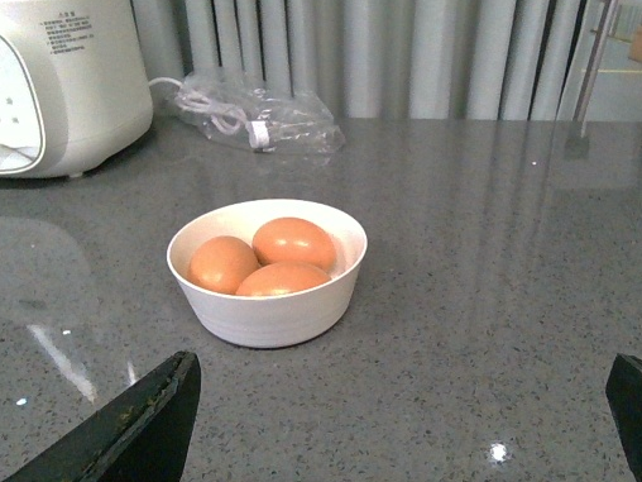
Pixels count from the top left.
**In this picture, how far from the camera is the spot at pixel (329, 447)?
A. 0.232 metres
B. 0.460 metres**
A

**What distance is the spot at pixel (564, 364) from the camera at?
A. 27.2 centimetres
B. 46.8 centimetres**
A

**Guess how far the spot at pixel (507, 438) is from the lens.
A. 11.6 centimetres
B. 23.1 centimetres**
B

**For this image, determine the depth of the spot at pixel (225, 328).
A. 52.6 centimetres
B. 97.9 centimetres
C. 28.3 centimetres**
C

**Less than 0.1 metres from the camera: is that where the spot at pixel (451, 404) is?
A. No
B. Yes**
A

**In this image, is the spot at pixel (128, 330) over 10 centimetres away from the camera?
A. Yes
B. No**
A

